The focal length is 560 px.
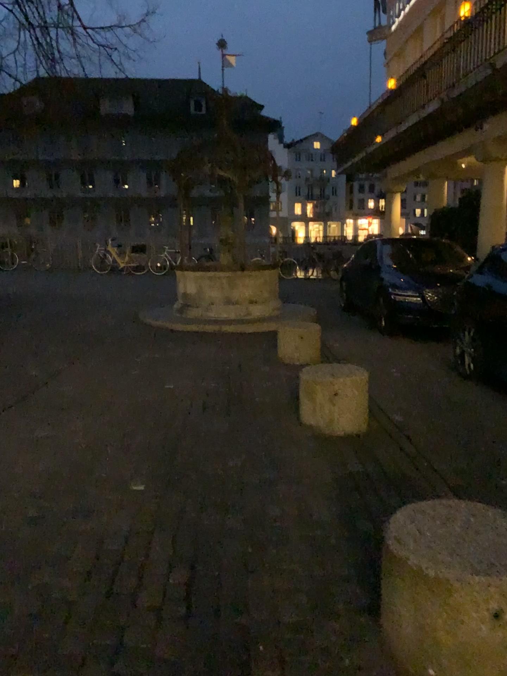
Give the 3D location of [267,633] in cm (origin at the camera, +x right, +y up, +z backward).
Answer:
(5, -101, -186)

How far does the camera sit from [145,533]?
249 centimetres

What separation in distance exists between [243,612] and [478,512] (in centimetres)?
88

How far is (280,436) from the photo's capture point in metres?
3.79

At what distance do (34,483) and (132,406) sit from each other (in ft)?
4.56

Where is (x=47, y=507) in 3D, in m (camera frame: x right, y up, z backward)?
(-1.00, -0.86, -2.73)

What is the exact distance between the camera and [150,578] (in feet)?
7.09

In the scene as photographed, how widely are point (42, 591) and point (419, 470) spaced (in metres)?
2.09

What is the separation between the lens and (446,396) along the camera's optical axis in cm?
478

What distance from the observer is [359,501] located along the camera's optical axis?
9.20 ft

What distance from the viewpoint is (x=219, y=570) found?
7.27 ft

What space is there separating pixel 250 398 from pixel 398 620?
9.90 feet

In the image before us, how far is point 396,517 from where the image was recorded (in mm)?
1799

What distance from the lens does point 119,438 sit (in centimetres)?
368

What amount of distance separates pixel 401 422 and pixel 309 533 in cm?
181

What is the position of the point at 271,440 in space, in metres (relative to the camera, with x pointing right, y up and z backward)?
(0.13, -0.73, -3.68)

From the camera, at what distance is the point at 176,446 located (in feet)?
11.6
